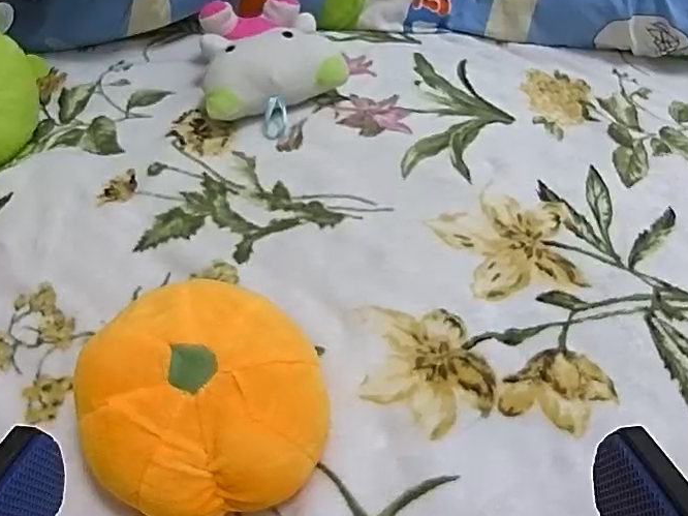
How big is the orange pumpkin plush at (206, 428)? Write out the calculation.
Actual size ≈ 12.8 cm
Endpoints: (166, 287), (230, 511)
Apparent size = √((230 − 166)² + (511 − 287)²) = 233 px
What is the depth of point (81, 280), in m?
0.47
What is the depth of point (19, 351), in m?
0.41
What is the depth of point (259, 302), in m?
0.37
